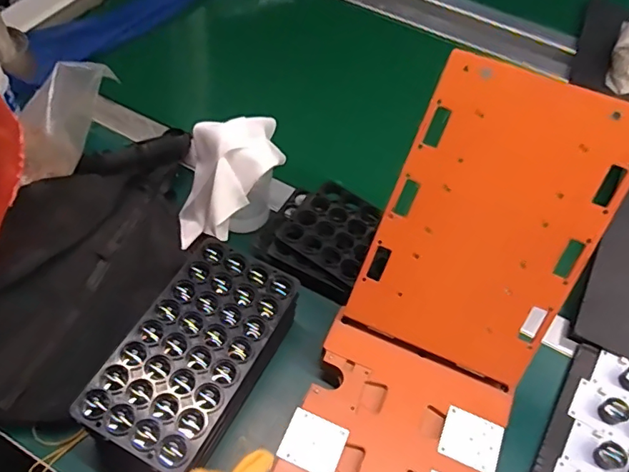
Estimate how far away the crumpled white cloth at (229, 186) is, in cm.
50.1
